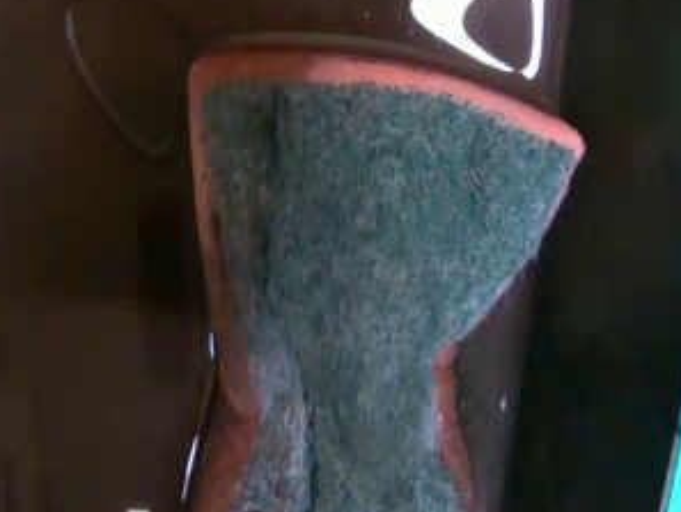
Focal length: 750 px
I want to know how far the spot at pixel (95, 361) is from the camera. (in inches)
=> ~5.0 in.
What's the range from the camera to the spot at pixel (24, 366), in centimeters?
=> ~12.6 cm.
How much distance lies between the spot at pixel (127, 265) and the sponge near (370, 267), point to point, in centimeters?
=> ~4.7 cm.
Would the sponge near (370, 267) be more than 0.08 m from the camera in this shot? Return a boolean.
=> True
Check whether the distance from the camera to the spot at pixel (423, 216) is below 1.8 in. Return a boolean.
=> False
